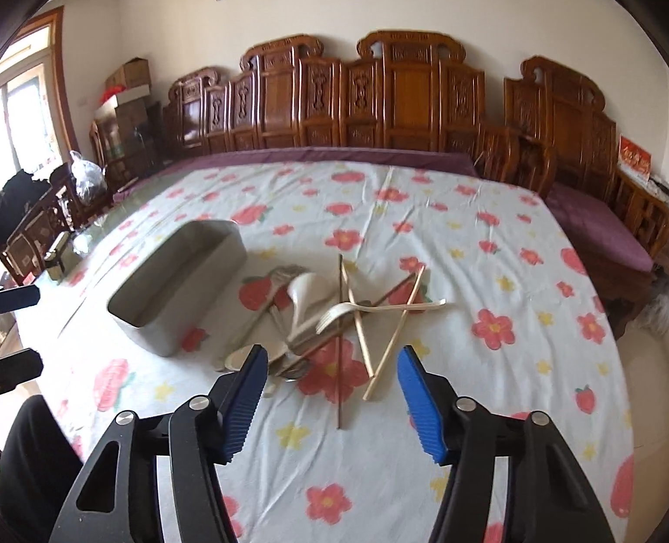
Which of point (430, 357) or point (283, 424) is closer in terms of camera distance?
point (283, 424)

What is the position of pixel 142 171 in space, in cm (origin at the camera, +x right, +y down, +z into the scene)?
(-136.6, -74.0, 146.4)

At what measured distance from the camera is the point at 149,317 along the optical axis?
0.995 feet

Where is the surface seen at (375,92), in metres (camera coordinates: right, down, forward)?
(0.196, -0.863, 1.075)

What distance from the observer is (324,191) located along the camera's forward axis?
0.545 meters

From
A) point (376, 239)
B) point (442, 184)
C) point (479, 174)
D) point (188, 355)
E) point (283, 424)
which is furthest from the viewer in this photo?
point (479, 174)

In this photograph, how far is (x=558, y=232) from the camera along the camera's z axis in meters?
0.396

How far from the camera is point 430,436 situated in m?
0.069

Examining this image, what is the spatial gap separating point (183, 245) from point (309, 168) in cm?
40.6

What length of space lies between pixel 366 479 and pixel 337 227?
35.7 centimetres

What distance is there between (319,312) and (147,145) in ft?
6.394

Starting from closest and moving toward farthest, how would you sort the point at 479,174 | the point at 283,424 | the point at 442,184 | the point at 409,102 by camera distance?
the point at 283,424 → the point at 442,184 → the point at 479,174 → the point at 409,102

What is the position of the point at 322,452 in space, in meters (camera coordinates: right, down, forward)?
(-0.010, 0.144, 0.179)

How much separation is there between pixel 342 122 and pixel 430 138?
43.6 cm

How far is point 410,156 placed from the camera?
3.410 ft

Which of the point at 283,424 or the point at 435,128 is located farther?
the point at 435,128

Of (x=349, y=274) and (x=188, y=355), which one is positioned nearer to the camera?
(x=188, y=355)

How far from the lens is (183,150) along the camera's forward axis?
157.9cm

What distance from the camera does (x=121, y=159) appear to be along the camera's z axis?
129.2cm

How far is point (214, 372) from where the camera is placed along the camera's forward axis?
24.1cm

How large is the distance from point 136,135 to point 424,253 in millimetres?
1995

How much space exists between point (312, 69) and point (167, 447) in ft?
4.985

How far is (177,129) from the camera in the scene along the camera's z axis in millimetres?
1513
